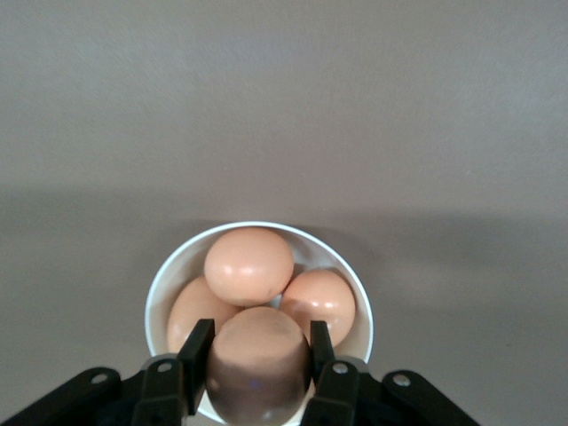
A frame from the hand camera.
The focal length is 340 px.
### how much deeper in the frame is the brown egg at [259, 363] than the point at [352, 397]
21mm.

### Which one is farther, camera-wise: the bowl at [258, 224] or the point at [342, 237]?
The point at [342, 237].

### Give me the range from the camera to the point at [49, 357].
239mm.

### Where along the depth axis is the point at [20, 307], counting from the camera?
233mm.

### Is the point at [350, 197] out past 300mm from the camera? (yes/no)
No.

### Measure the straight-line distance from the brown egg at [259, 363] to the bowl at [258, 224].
66mm.

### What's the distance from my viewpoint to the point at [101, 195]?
214mm.

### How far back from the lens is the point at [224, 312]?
179mm.

